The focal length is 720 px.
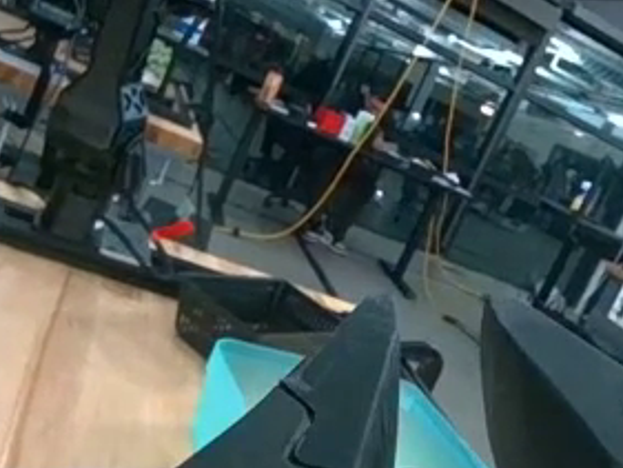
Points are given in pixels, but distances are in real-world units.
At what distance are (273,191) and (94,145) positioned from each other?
12.705ft

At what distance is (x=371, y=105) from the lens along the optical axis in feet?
15.263

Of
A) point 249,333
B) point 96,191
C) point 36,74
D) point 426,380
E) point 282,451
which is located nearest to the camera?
point 282,451

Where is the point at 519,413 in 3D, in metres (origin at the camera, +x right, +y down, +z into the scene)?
(0.025, 0.021, 0.085)

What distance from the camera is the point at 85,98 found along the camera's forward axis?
0.666 metres

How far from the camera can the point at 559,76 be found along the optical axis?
4.744 meters

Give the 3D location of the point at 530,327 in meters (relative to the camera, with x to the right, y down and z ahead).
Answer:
(0.028, 0.012, 0.091)

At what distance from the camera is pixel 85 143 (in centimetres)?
67.5

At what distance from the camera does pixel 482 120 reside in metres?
4.755

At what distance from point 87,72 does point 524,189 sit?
14.854 feet

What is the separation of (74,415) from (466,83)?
4.501 meters

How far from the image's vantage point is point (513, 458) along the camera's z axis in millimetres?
89

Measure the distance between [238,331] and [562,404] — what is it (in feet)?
1.849

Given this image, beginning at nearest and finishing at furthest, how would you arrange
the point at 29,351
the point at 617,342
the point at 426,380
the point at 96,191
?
1. the point at 29,351
2. the point at 96,191
3. the point at 426,380
4. the point at 617,342

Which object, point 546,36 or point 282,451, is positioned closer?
point 282,451

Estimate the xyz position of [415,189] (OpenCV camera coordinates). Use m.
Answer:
(0.685, -0.289, 4.667)

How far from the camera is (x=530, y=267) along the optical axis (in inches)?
194.57

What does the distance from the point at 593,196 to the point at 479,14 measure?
1.444 metres

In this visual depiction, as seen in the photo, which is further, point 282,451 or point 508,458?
point 508,458

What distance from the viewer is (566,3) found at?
4.652 m

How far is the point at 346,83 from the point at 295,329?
13.159ft

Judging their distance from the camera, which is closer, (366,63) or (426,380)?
(426,380)

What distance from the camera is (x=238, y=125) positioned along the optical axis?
4.441m
